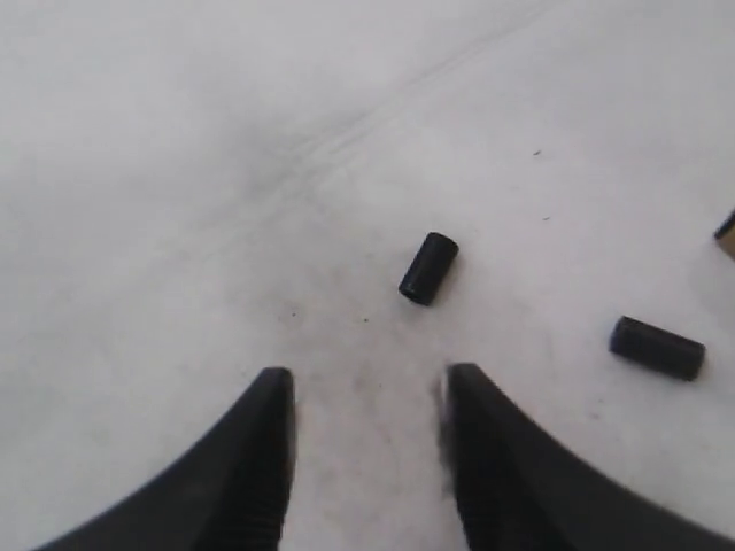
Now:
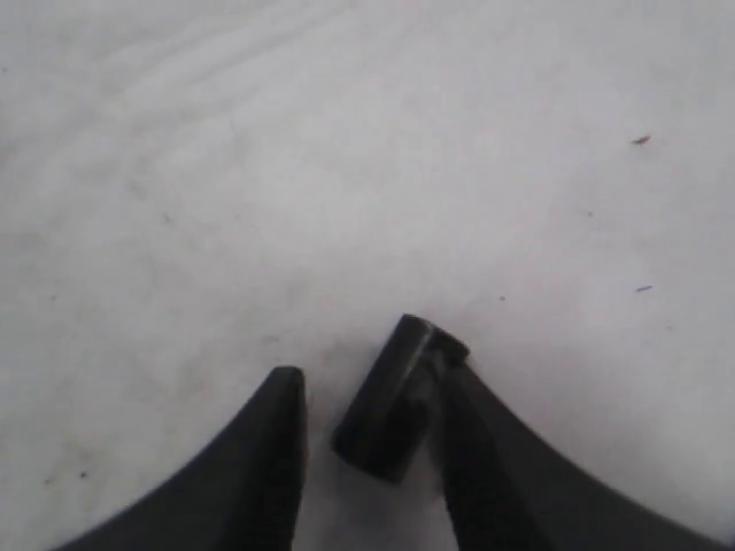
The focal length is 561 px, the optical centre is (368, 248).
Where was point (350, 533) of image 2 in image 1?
[417, 335]
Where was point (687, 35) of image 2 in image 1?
[575, 102]
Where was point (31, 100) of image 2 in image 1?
[271, 168]
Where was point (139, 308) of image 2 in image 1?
[318, 246]
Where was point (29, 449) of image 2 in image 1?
[275, 305]
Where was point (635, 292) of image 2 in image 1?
[554, 221]
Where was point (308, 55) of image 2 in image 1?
[388, 135]
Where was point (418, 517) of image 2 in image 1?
[449, 327]
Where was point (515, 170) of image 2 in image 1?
[489, 173]
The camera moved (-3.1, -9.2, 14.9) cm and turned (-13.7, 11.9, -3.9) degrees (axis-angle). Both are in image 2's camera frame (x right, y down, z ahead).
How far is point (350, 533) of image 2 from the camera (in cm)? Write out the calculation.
Match in image 1: (417, 335)
Lens distortion: small
Corrected for the turn = (417, 335) rotated by (13.7, -11.9, 3.9) degrees = (298, 199)
Parallax in y = 199 − 533 = -334 px
Pixels from centre = 199 − 248 = -49 px
Depth = (focal length × move down − pixels from centre × move ahead) ÷ parallax = (561 × (-9.2) − (-49) × 14.9) ÷ (-334) = (-5161.2 − (-730.1)) ÷ (-334) = -4431.1 ÷ (-334) = 13.3 cm
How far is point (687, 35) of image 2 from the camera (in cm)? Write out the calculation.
Match in image 1: (575, 102)
Lens distortion: small
Corrected for the turn = (575, 102) rotated by (13.7, -11.9, 3.9) degrees = (477, -29)
Parallax in x = 477 − 687 = -210 px
Pixels from centre = 477 − 368 = 109 px
Depth = (focal length × move right − pixels from centre × move ahead) ÷ parallax = (561 × (-3.1) − 109 × 14.9) ÷ (-210) = (-1739.1 − 1624.1) ÷ (-210) = -3363.2 ÷ (-210) = 16.0 cm
